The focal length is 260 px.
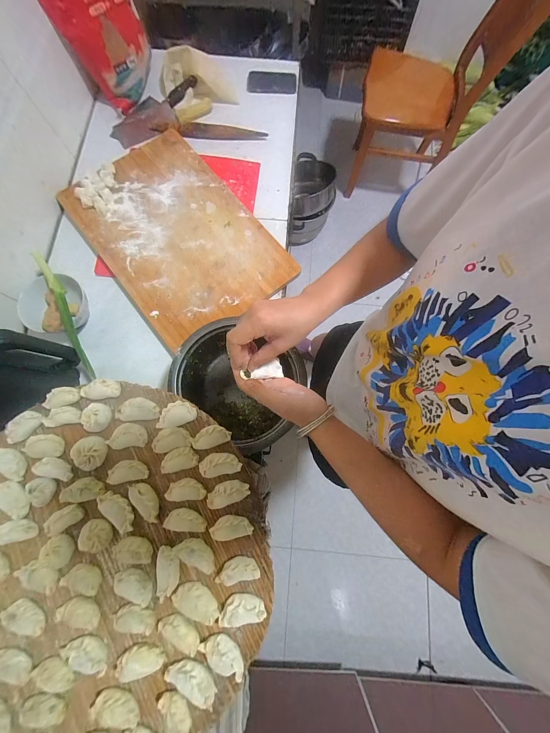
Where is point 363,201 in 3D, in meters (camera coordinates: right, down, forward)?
(0.525, -0.984, 1.570)

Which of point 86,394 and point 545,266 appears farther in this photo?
point 86,394

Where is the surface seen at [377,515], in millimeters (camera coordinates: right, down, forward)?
(116, 168, 299)

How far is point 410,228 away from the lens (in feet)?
1.014

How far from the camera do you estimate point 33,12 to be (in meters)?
0.631

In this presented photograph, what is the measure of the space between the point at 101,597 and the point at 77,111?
1.166 meters

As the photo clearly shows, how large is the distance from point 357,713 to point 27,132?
6.194 ft

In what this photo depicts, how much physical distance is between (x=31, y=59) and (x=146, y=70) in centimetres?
28.1

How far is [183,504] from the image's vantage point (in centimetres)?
38.9

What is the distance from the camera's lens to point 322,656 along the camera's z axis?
3.583 feet

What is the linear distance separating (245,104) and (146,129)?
0.314 meters

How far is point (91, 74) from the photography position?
75.3cm

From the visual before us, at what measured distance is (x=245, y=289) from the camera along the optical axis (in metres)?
0.645

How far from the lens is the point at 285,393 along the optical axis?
31.4cm

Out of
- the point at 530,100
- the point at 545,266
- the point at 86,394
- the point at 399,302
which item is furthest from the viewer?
the point at 86,394

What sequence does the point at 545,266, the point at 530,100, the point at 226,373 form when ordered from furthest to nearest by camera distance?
1. the point at 226,373
2. the point at 530,100
3. the point at 545,266

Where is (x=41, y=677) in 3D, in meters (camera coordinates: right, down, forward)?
(-0.299, 0.398, 0.338)

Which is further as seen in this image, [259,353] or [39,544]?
[39,544]

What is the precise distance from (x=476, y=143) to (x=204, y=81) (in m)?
0.964

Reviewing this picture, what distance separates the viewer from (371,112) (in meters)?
1.185

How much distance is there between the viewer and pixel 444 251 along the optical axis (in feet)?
0.830

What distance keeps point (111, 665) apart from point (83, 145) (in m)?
1.194

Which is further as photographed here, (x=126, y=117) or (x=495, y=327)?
(x=126, y=117)
